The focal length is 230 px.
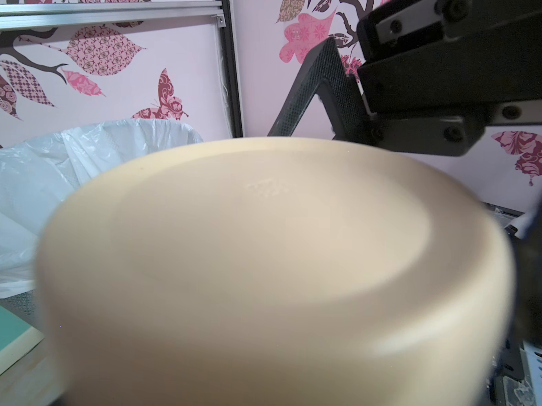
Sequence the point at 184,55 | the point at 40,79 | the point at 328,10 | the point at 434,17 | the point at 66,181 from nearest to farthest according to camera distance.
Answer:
the point at 434,17 < the point at 66,181 < the point at 40,79 < the point at 328,10 < the point at 184,55

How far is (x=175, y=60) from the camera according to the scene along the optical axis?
0.647 meters

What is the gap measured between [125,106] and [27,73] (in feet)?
0.603

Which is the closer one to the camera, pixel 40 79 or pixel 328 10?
pixel 40 79

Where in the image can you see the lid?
(273, 246)

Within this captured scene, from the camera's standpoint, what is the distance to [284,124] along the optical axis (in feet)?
0.343

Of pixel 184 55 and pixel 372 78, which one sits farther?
pixel 184 55

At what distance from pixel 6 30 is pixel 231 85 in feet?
1.861

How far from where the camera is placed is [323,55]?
0.106m

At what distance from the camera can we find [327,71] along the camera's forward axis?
10.9 cm

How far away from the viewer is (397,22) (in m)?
0.100

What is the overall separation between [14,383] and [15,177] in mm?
284

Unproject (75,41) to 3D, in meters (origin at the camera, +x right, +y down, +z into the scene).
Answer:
(-0.402, -0.311, 0.449)

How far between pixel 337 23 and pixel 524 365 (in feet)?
2.344

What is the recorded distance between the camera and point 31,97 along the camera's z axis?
1.384ft

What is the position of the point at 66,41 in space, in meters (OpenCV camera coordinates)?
(-0.411, -0.304, 0.438)

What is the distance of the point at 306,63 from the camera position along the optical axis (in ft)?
0.362

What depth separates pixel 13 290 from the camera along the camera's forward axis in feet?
0.526
